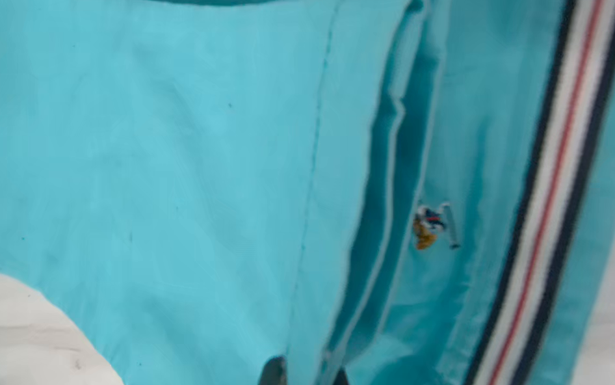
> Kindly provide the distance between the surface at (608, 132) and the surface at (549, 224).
Between the surface at (608, 132) and the surface at (549, 224), the distance is 3.8 cm.
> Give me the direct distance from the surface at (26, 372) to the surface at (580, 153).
The surface at (580, 153) lies at a distance from the surface at (26, 372) of about 51.2 cm.
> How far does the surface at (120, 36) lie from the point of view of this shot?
In camera coordinates, the surface at (120, 36) has a depth of 20.8 cm.
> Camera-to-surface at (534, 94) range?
Seen from the camera, the surface at (534, 94) lies at a depth of 16.0 cm.
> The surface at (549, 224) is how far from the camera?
The camera is separated from the surface at (549, 224) by 17.3 cm.
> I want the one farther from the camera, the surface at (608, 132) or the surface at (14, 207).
Out of the surface at (608, 132) and the surface at (14, 207), the one further from the camera is the surface at (14, 207).
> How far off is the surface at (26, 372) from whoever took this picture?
From the lens, the surface at (26, 372) is about 45.7 cm away.
